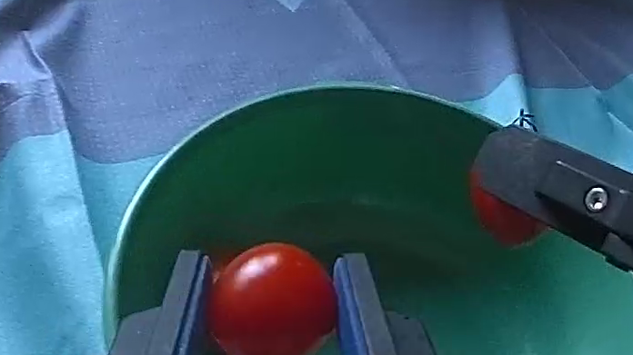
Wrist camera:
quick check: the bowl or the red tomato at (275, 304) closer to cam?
red tomato
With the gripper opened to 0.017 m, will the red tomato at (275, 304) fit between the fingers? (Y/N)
N
